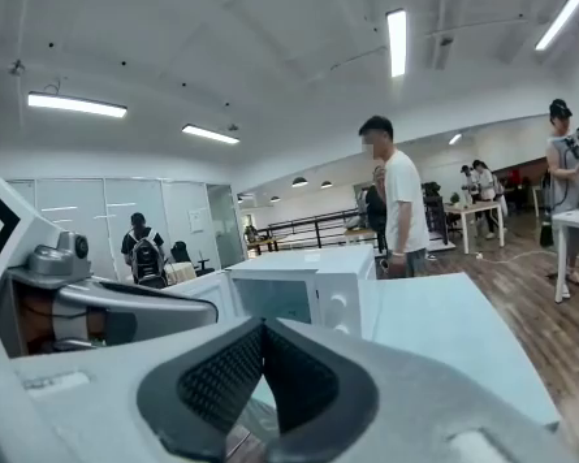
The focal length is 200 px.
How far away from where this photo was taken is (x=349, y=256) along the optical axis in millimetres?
528

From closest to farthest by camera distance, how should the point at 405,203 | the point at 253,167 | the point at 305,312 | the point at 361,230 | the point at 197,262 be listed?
1. the point at 305,312
2. the point at 405,203
3. the point at 361,230
4. the point at 197,262
5. the point at 253,167

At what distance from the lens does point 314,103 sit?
359.8cm

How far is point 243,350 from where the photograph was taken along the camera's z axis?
8.1 cm

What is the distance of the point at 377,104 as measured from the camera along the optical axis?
3138mm

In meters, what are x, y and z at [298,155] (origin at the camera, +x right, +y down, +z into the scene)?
(0.217, -1.633, 4.037)

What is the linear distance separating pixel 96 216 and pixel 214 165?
9.487 ft

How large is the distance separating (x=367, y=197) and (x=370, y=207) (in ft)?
0.525

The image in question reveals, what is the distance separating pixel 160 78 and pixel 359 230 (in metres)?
3.821

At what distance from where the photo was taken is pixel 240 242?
488.6 cm

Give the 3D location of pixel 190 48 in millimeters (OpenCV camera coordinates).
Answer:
(-1247, -2421, 1763)

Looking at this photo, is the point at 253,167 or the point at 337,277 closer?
the point at 337,277

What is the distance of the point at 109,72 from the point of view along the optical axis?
58.58 inches

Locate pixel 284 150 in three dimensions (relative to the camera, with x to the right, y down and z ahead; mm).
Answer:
(-92, -1808, 4140)

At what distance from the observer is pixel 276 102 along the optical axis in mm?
3496

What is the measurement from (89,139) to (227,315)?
379.2cm

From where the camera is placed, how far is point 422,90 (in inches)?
107.75

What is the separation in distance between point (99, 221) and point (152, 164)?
58.37 inches

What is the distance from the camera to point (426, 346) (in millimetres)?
428

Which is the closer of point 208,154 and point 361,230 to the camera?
point 361,230

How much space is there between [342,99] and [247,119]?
205.5cm

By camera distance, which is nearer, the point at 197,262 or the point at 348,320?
the point at 348,320

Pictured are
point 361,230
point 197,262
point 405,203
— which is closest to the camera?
point 405,203
